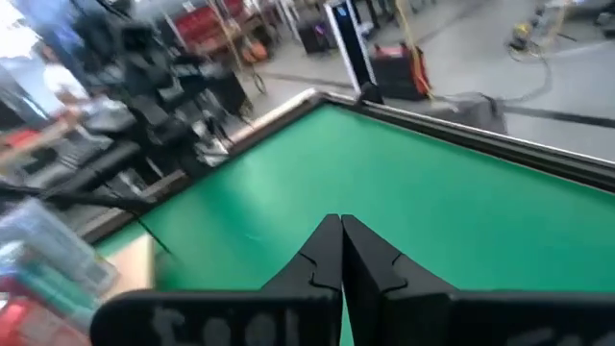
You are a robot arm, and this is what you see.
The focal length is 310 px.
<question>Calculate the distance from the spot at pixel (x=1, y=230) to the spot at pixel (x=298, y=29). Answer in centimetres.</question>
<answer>353 cm</answer>
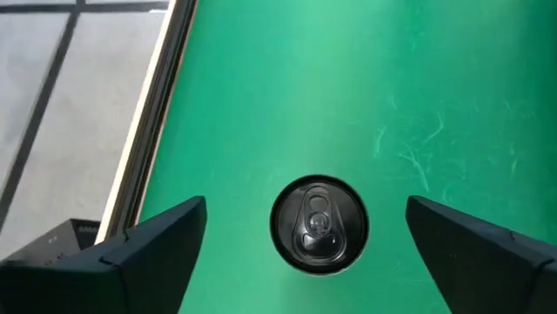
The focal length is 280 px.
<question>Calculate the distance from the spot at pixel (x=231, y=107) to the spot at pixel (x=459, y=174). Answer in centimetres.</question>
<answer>28 cm</answer>
